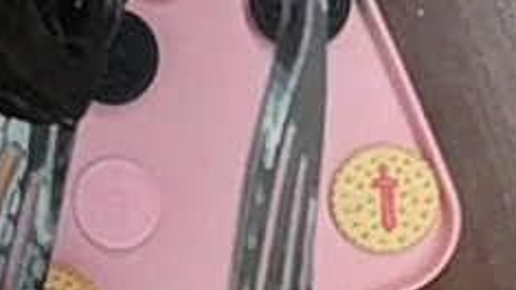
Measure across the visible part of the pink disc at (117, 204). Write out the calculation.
Real span ~ 4.4 cm
Opposite edges: (117, 159), (117, 249)
Span in pixels = 249 - 159 = 90 px
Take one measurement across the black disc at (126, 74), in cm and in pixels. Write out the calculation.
Real span ~ 4.1 cm
Opposite edges: (117, 105), (144, 23)
Span in pixels = sqrt((144 - 117)**2 + (105 - 23)**2) = 86 px
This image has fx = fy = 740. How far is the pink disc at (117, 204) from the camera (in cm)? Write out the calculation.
Depth = focal length * real span / span in pixels = 740 * 4.4 / 90 = 36.2 cm
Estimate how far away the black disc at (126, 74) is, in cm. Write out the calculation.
Depth = focal length * real span / span in pixels = 740 * 4.1 / 86 = 35.3 cm
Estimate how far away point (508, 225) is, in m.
0.315
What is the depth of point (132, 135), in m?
0.358
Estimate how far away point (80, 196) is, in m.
0.360
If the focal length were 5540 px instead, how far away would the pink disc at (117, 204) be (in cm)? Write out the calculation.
Depth = focal length * real span / span in pixels = 5540 * 4.4 / 90 = 270.8 cm
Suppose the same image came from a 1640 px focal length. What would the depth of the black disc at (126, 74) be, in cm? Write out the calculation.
Depth = focal length * real span / span in pixels = 1640 * 4.1 / 86 = 78.2 cm
